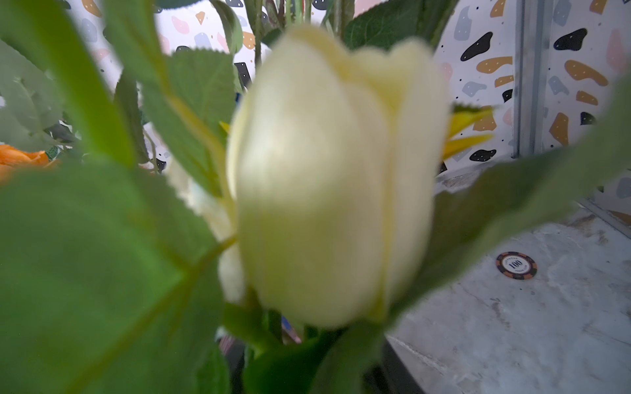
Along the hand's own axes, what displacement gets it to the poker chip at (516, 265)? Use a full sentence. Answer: The gripper should go 26.9cm to the right, 11.8cm down and 16.0cm forward.
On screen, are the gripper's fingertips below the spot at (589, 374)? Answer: No.
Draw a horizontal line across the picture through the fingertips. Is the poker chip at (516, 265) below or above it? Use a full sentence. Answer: The poker chip at (516, 265) appears above the fingertips in the picture.
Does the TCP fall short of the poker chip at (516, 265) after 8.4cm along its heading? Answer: yes
